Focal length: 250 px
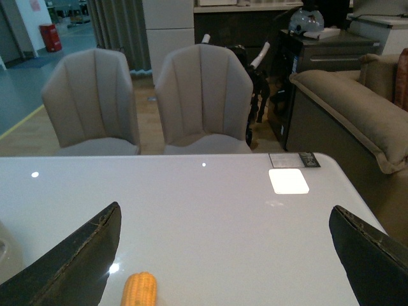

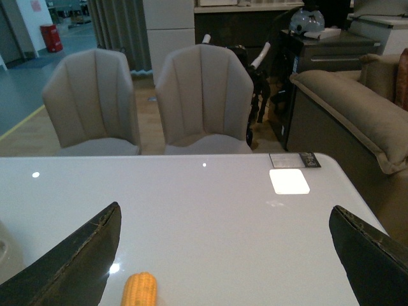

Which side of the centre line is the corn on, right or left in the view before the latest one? Left
